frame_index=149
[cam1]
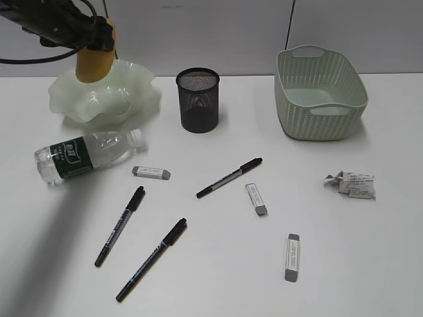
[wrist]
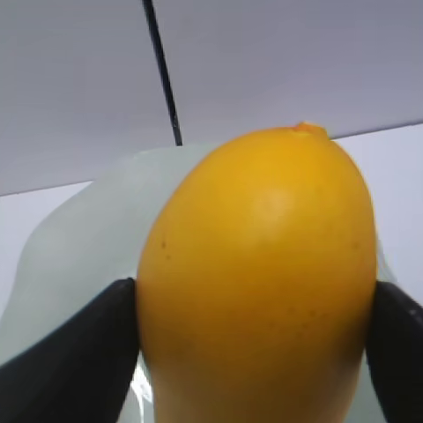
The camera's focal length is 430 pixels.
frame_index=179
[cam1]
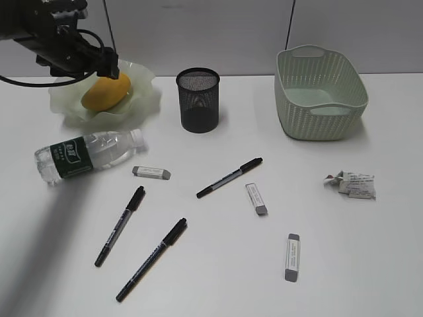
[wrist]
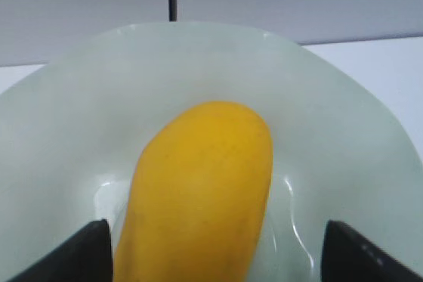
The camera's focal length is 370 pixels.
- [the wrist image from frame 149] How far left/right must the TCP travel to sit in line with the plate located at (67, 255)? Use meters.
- left by 0.104 m
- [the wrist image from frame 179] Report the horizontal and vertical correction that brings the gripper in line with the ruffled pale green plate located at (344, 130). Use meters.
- right by 0.062 m, then up by 0.019 m
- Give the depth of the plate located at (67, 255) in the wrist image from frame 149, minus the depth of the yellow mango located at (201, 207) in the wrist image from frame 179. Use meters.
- 0.095 m
